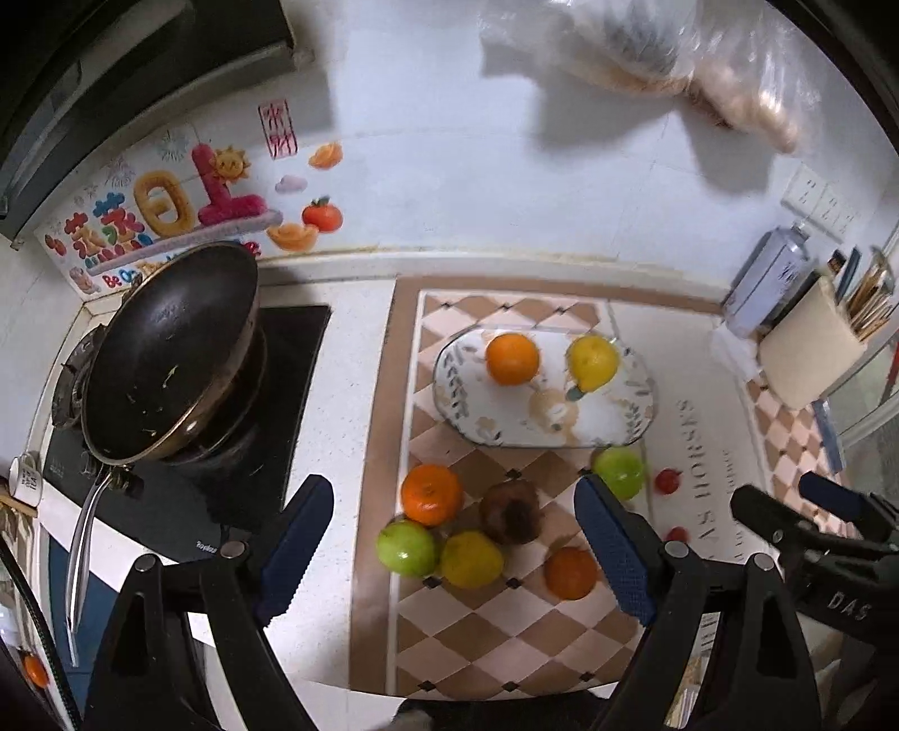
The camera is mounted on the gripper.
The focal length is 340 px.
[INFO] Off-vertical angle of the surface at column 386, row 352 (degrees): 90
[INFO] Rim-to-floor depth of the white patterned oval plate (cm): 1.9
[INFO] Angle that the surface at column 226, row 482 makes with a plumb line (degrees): 89
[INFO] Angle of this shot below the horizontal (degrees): 58
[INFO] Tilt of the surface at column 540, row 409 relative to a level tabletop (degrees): 1
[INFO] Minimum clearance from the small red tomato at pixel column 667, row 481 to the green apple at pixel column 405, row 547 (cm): 25.9
